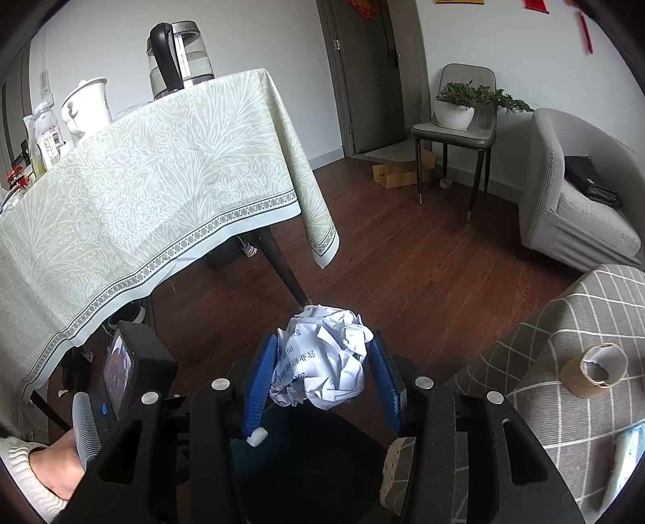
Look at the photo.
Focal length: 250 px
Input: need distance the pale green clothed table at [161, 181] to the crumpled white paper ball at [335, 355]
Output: 362 millimeters
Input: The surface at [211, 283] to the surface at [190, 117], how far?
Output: 877 millimeters
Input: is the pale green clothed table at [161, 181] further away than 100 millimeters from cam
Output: yep
